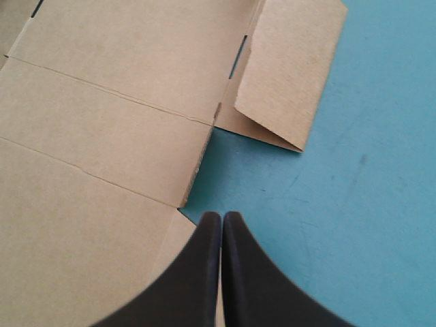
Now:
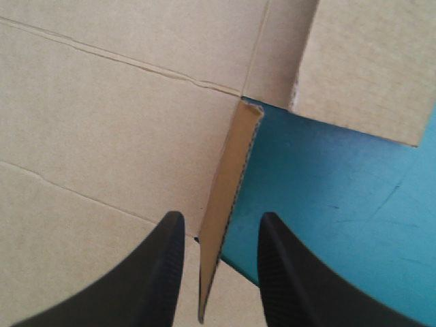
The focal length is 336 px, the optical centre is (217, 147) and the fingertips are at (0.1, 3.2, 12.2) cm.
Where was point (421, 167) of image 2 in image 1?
[308, 167]
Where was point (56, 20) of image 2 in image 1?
[111, 82]
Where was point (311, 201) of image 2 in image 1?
[249, 187]
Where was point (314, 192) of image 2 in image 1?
[251, 181]
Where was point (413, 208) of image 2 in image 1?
[305, 191]
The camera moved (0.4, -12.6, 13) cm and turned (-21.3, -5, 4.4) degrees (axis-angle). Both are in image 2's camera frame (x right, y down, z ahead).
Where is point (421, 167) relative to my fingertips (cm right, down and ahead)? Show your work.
In image 1: (308, 167)
Lens distortion: small
Corrected for the turn = (308, 167) rotated by (21.3, 5, -4.4) degrees = (343, 28)
Shift in y = 28 - 167 = -139 px
Pixels from centre = 28 - 147 = -119 px
Depth = (focal length × move down - pixels from centre × move ahead) / shift = (336 × (-12.6) - (-119) × 13) / (-139) = (-4233.6 - (-1547)) / (-139) = -2686.6 / (-139) = 19.3 cm
Right of the camera = (x - centre x) × depth / focal length = (421 - 217) × 19.3 / 336 = 11.7 cm
Down from the camera = (y - centre y) × depth / focal length = (167 - 147) × 19.3 / 336 = 1.1 cm
Offset = (right, down, depth) - fingertips = (11.7, 1.1, 19.3) - (0.1, 3.2, 12.2) = (11.6, -2.1, 7.1) cm
Between the fingers? no
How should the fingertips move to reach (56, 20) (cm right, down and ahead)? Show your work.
In image 1: (111, 82)
Lens distortion: small
Corrected for the turn = (111, 82) rotated by (21.3, 5, -4.4) degrees = (119, -52)
Shift in y = -52 - 20 = -72 px
Pixels from centre = -52 - 147 = -199 px
Depth = (focal length × move down - pixels from centre × move ahead) / shift = (336 × (-12.6) - (-199) × 13) / (-72) = (-4233.6 - (-2587)) / (-72) = -1646.6 / (-72) = 22.9 cm
Right of the camera ≈ -10.8 cm
Down from the camera ≈ -8.5 cm
Offset = (right, down, depth) - fingertips = (-10.8, -8.5, 22.9) - (0.1, 3.2, 12.2) = (-10.9, -11.7, 10.7) cm
Between the fingers? no
